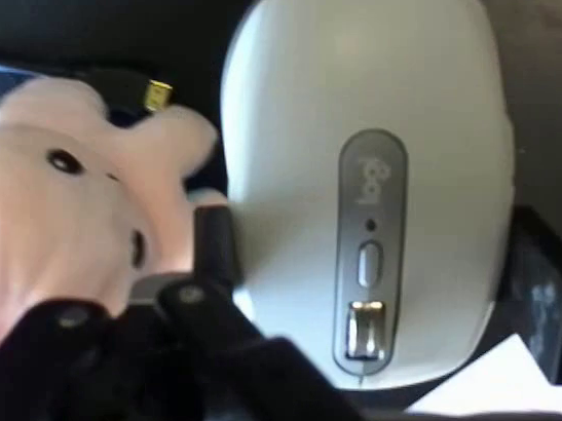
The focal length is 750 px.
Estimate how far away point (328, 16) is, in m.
0.156
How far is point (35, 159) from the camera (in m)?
0.260
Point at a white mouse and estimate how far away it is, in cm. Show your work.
Location: (366, 124)
Edge pixels: (228, 181), (512, 158)
Apparent size = sqrt((512 - 228)**2 + (181 - 158)**2) = 285 px
Actual size ~ 6.0 cm
Depth = focal length * actual size / apparent size = 750 * 6.0 / 285 = 15.8 cm
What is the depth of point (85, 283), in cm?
25.5
